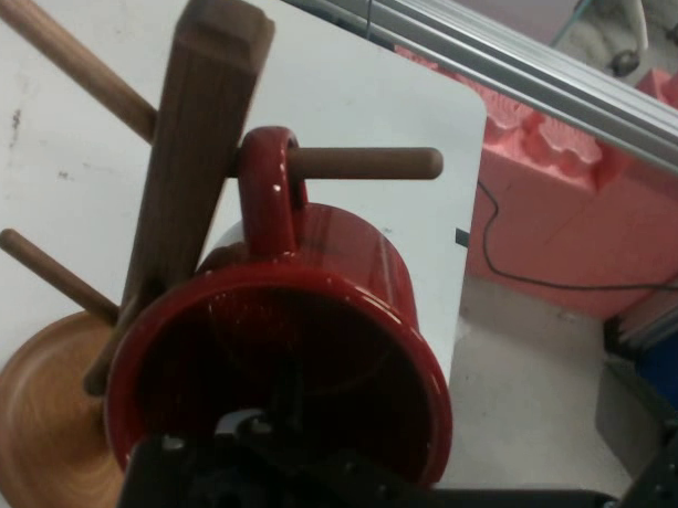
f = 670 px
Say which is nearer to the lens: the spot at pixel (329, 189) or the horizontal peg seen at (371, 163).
The horizontal peg seen at (371, 163)
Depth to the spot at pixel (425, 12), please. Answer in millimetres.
Around 860 millimetres
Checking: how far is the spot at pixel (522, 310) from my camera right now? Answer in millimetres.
Around 1299 millimetres
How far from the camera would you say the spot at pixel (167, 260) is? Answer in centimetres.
Around 23.0 centimetres
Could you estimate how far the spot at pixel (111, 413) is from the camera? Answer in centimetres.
Around 19.1 centimetres
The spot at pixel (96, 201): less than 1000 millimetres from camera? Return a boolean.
True
